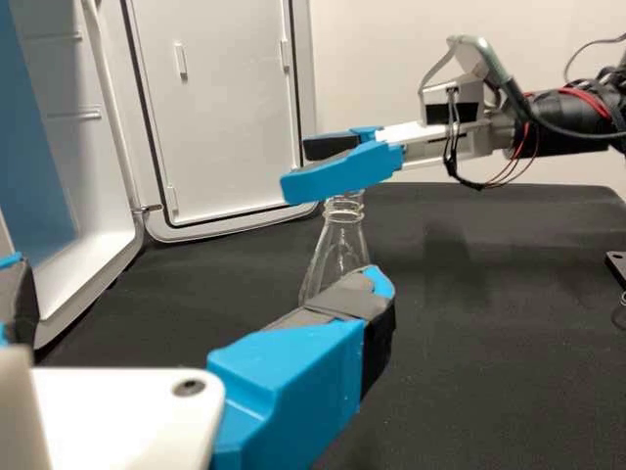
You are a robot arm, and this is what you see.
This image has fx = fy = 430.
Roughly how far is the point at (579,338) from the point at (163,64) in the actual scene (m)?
0.535 metres
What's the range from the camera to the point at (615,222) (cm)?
61.3 centimetres
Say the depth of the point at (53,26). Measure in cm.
49.3 centimetres
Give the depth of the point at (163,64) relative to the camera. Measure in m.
0.544 metres
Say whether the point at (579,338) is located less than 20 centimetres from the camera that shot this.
nope
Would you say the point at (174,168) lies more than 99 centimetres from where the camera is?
nope
